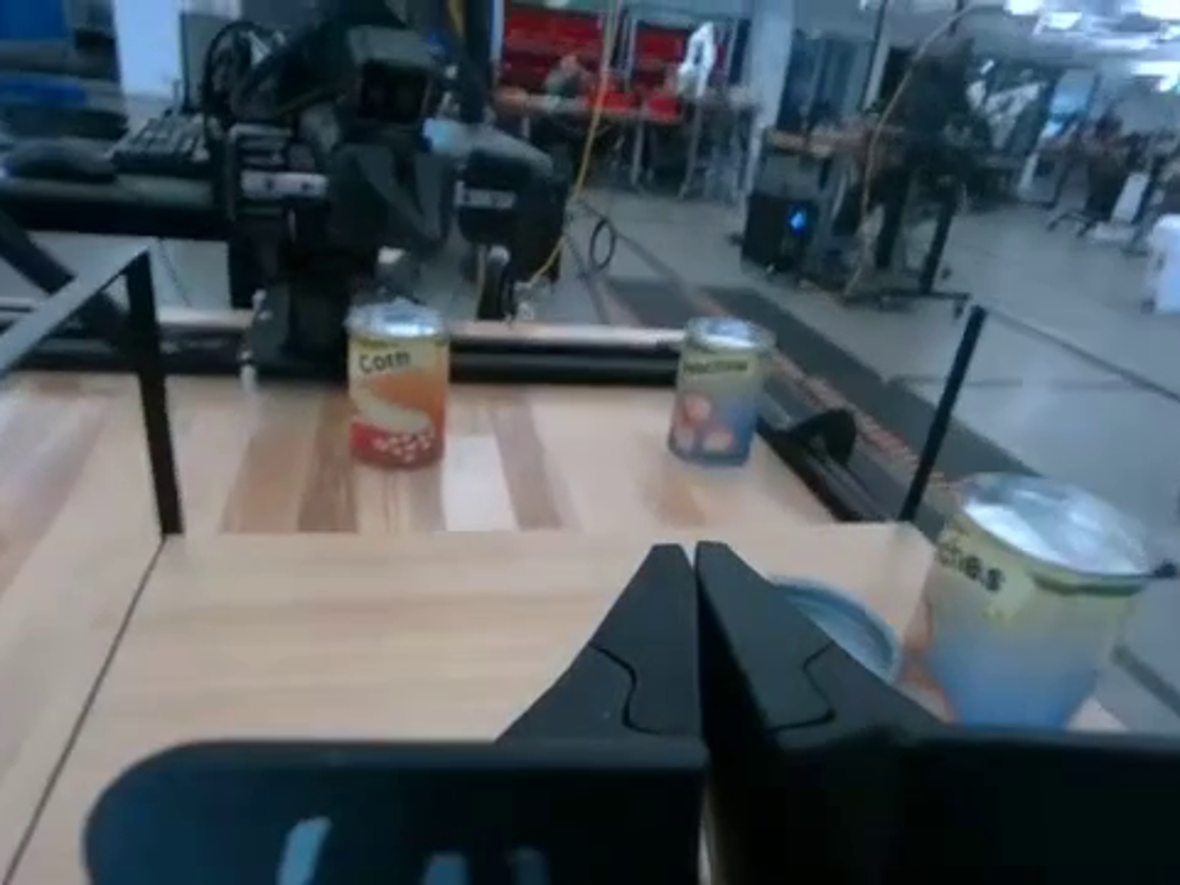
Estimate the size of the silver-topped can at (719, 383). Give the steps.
True size ~ 11.9 cm
Edges: (702, 464), (734, 317)
Size in the image = sqrt((734 - 702)**2 + (464 - 317)**2) = 150 px
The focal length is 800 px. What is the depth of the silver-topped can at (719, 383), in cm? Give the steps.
Depth = focal length * true size / size in the image = 800 * 11.9 / 150 = 63.5 cm
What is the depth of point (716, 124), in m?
4.44
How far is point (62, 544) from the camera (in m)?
0.44
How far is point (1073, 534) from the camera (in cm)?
28.6
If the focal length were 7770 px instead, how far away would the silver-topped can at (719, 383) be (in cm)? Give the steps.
Depth = focal length * true size / size in the image = 7770 * 11.9 / 150 = 616.4 cm
